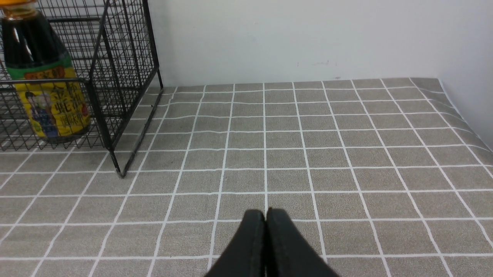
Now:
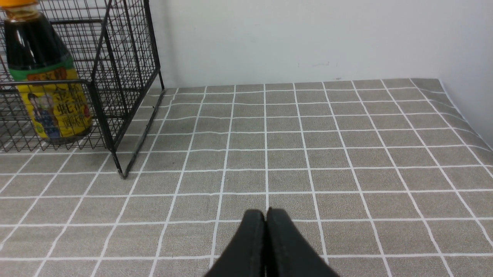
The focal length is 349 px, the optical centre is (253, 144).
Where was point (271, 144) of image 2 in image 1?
[270, 143]
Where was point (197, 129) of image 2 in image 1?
[195, 128]
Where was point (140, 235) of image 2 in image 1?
[138, 234]
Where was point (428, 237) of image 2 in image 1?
[427, 237]
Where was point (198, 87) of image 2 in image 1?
[197, 85]
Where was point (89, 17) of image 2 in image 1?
[87, 15]
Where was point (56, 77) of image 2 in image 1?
[54, 75]
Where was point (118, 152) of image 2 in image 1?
[116, 151]
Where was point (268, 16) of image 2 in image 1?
[267, 15]
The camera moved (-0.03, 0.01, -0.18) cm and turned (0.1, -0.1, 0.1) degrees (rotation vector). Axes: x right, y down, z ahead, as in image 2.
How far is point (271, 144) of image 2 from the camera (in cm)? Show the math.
Match in image 1: (270, 143)
Lens distortion: small
Without the rotation = (270, 143) rotated by (-0.1, 0.1, -0.1) degrees = (271, 144)
Disparity in x = 271 - 271 = 0 px, too small to triangulate
Estimated depth ~ 44.3 cm
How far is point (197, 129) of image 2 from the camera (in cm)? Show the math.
Match in image 1: (195, 128)
Lens distortion: small
Without the rotation = (195, 128) rotated by (-0.1, 0.1, -0.1) degrees = (196, 129)
Disparity in x = 196 - 197 = -1 px, too small to triangulate
Estimated depth ~ 47.9 cm
